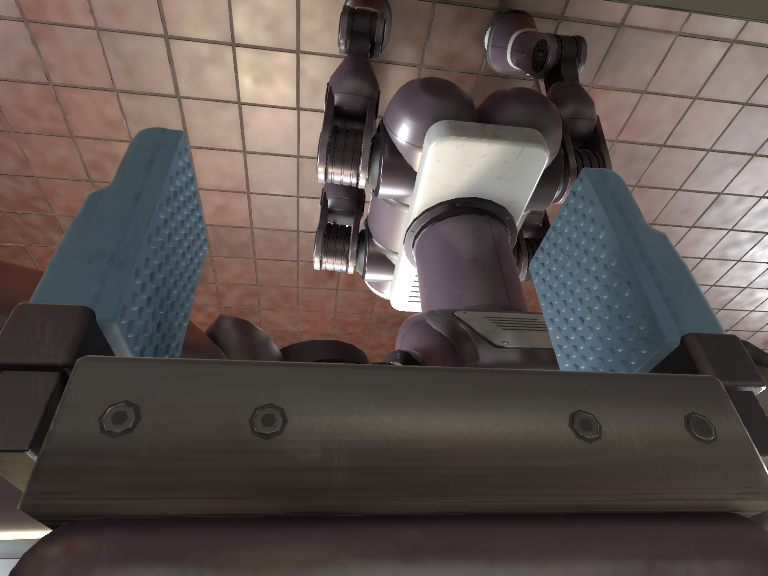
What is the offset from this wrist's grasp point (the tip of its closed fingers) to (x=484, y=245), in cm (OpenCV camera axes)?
(15.2, -4.3, 60.5)

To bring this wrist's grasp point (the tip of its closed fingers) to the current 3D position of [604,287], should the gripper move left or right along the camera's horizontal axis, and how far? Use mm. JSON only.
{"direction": "right", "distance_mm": 49}

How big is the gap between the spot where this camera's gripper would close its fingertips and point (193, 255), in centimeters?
5.0

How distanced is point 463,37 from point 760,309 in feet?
6.200

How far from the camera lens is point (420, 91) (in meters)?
0.736

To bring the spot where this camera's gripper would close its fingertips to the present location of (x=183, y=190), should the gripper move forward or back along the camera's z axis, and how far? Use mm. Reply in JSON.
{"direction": "back", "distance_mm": 22}

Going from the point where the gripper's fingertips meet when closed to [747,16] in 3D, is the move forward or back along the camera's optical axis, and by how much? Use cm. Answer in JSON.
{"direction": "forward", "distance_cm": 17.0}

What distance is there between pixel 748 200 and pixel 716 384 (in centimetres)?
196.2

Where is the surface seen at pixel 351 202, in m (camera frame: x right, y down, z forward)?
(-0.065, -0.172, 0.979)

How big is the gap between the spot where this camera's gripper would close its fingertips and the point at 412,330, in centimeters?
35.6

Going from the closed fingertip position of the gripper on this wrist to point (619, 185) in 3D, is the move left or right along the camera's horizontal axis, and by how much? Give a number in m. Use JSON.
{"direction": "right", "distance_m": 0.057}

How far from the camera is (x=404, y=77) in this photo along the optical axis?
4.061ft

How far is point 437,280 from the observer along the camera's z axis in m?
0.723

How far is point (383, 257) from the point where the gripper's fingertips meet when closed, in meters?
0.814

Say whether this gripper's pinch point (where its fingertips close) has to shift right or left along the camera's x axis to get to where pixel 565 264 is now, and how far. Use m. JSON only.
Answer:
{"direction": "right", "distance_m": 0.047}

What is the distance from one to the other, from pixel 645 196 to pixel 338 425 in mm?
1781

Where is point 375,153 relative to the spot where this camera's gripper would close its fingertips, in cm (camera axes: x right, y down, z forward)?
(-1.4, -19.5, 65.1)

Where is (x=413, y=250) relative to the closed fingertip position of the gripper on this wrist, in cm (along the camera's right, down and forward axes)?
(5.1, -4.3, 70.5)

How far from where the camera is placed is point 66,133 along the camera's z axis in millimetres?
1320

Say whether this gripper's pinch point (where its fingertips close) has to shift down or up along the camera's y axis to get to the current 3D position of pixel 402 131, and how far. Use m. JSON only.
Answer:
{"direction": "up", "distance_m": 0.219}
